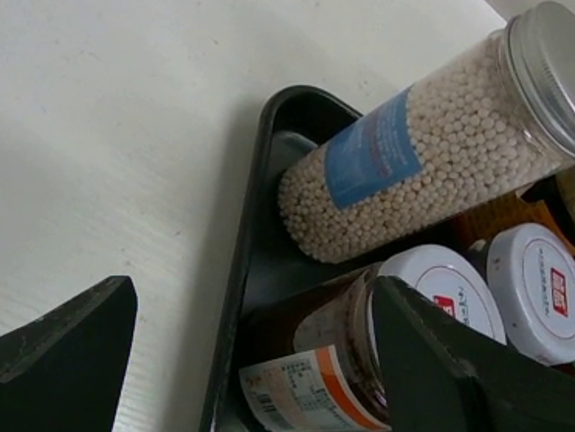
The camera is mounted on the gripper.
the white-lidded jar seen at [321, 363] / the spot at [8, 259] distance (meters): 0.120
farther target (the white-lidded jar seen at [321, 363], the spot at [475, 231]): spot at [475, 231]
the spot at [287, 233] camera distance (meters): 0.304
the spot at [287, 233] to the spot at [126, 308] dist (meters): 0.164
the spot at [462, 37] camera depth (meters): 0.505
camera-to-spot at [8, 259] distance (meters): 0.217
